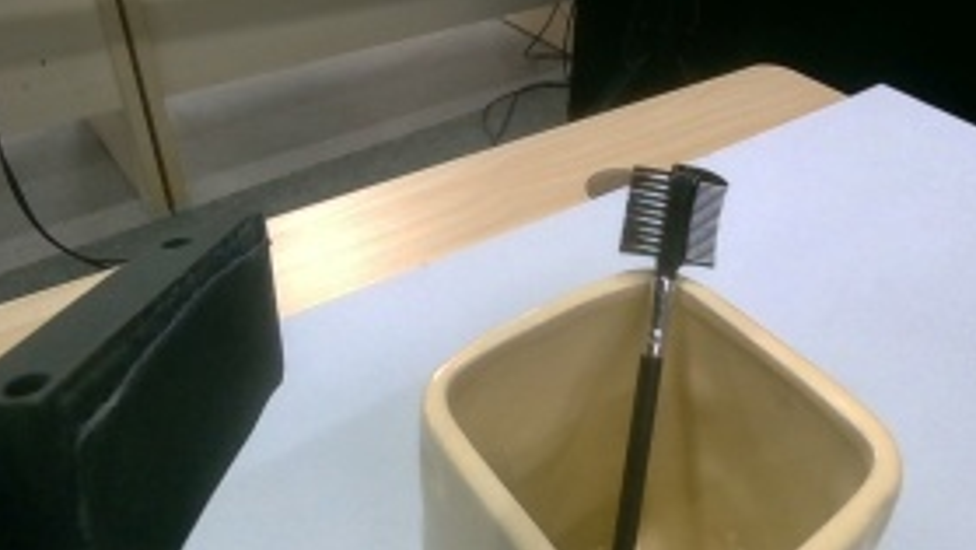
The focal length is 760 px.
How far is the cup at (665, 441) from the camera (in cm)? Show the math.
Real size ≈ 9.8 cm
Opposite edges: (425, 441), (893, 441)
Size in the image = 893 − 425 = 468 px
Depth = focal length × real size / size in the image = 760 × 9.8 / 468 = 15.9 cm
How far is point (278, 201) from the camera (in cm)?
152.5
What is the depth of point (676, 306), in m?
0.199
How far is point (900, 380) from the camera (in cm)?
32.4
